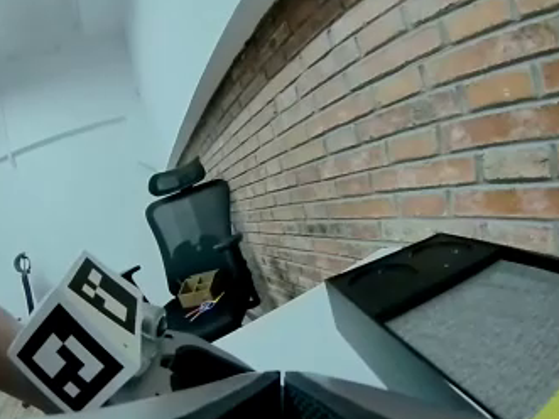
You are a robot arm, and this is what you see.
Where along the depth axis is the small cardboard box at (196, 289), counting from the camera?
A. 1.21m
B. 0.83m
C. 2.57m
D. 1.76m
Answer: A.
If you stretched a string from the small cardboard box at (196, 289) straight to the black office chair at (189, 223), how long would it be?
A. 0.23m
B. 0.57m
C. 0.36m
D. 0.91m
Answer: C.
